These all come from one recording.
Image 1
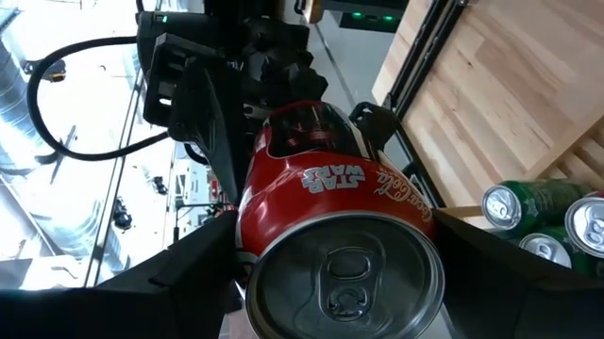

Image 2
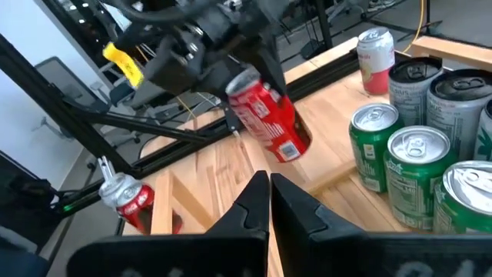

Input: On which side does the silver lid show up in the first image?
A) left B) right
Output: B
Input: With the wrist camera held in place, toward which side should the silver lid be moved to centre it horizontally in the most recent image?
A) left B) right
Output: A
